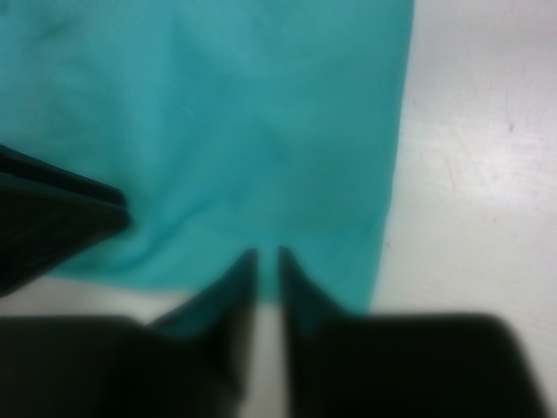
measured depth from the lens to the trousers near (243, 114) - 20.4 cm.
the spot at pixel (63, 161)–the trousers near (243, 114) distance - 14.1 cm.
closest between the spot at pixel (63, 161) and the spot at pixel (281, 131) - The spot at pixel (281, 131).
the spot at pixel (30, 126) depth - 25.6 cm.
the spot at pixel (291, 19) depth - 19.8 cm.
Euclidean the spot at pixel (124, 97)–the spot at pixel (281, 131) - 11.8 cm.
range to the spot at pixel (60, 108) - 24.8 cm.
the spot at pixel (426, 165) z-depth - 19.5 cm.
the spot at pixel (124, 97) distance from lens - 23.3 cm.
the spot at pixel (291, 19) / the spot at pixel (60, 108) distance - 17.8 cm.
